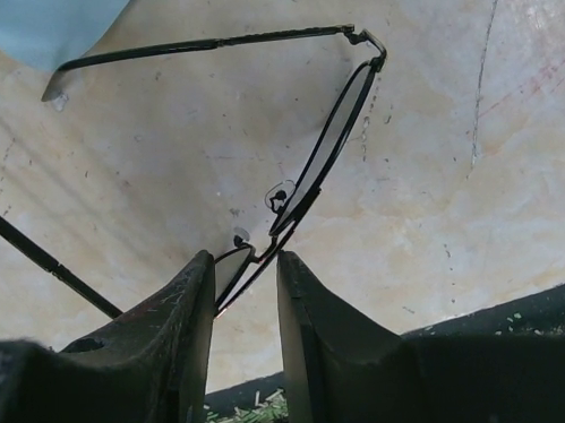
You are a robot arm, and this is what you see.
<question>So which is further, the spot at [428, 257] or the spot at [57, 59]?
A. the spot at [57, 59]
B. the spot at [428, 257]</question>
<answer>B</answer>
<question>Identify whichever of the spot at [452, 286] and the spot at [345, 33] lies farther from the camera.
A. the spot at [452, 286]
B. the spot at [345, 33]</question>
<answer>A</answer>
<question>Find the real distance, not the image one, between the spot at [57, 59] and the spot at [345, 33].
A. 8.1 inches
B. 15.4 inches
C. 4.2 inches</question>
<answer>C</answer>
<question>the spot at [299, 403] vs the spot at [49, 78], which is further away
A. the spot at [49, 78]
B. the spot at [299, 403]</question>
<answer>A</answer>
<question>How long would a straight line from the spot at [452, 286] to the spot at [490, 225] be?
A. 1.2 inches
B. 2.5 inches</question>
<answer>A</answer>
